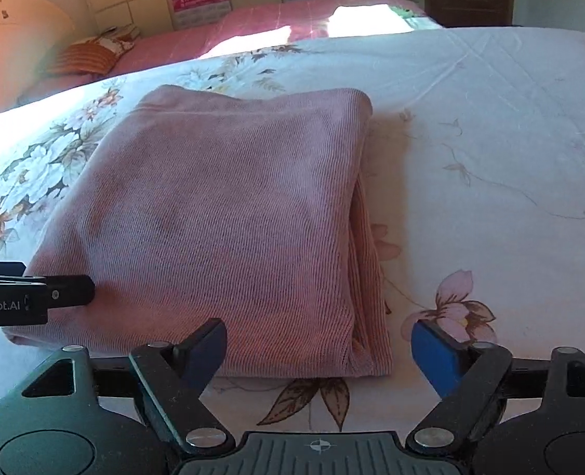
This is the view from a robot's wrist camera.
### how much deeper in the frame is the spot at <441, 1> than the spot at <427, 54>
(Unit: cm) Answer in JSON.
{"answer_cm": 208.6}

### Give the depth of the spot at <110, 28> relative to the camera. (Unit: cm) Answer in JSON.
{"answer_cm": 218.6}

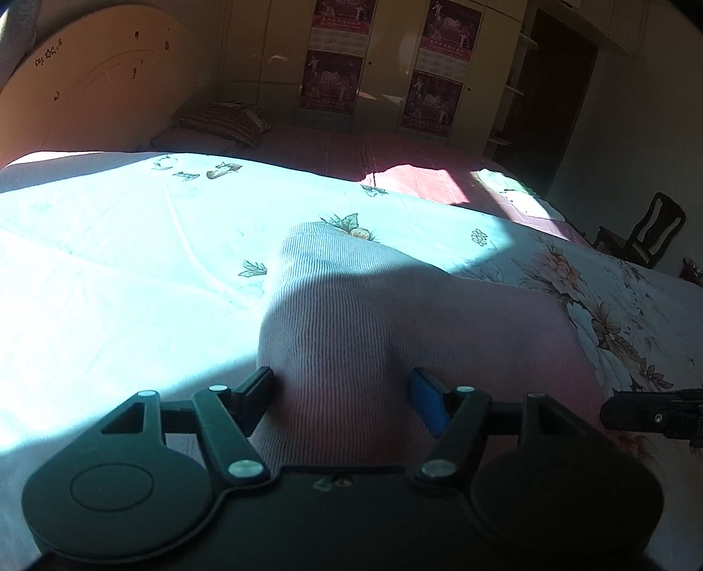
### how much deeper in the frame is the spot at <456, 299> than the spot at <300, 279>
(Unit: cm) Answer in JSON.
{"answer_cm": 4.7}

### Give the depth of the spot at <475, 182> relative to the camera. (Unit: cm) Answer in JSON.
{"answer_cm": 133.8}

